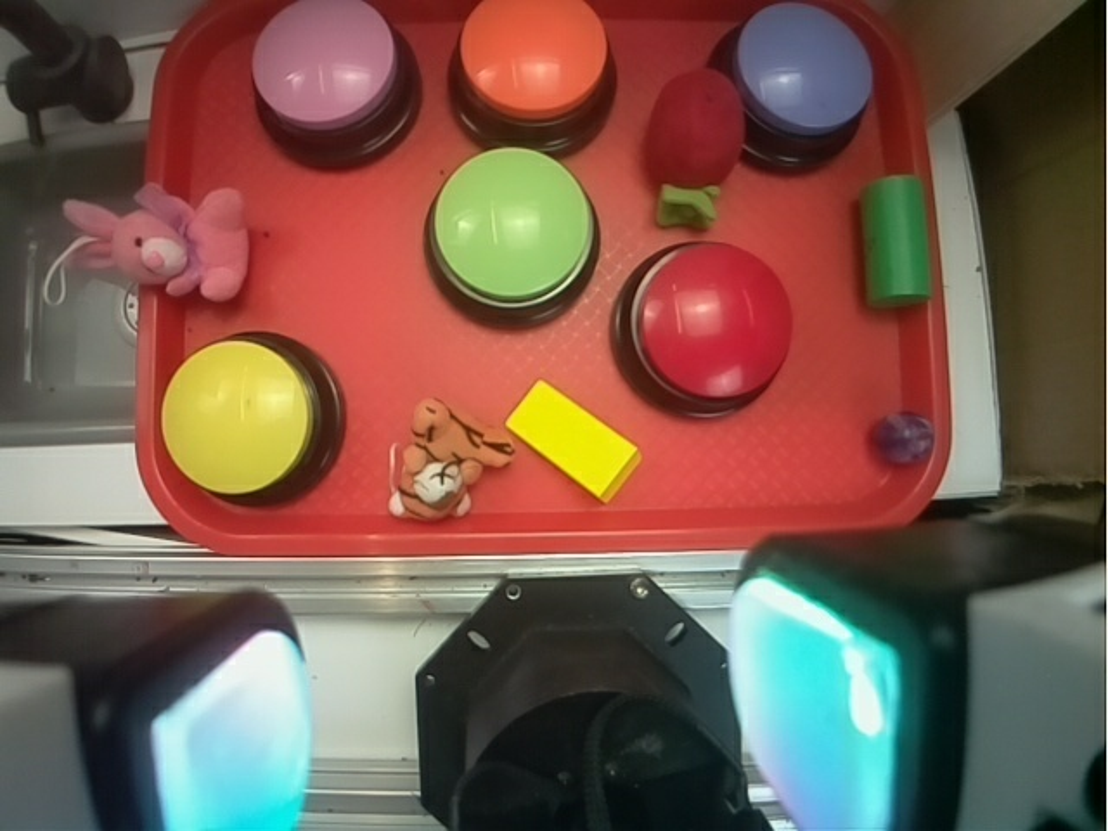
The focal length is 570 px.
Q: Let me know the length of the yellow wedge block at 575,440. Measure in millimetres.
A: 64 mm
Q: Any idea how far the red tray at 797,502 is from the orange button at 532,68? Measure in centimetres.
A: 24.8 cm
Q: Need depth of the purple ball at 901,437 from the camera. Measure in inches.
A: 10.9 in
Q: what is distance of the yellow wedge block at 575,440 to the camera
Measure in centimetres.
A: 27.6 cm
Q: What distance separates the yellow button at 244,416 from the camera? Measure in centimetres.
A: 25.2 cm
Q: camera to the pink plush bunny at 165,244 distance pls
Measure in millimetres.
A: 248 mm
